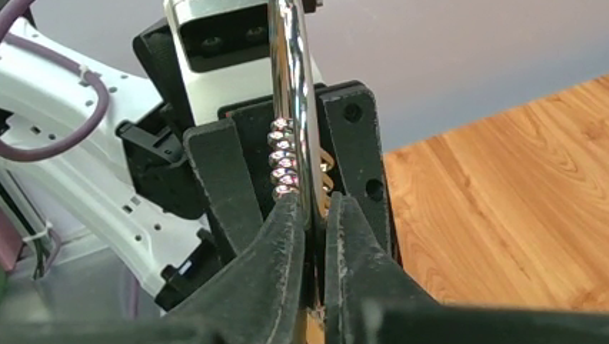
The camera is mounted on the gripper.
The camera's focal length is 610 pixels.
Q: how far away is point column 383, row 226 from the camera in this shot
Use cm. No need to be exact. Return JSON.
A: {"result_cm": 25}
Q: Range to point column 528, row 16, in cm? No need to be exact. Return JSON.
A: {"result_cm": 81}
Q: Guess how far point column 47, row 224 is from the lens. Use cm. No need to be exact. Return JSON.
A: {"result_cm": 85}
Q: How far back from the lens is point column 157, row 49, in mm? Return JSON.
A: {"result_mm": 321}
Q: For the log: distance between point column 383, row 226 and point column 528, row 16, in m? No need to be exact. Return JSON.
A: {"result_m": 0.67}
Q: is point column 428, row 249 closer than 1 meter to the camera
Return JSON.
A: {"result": true}
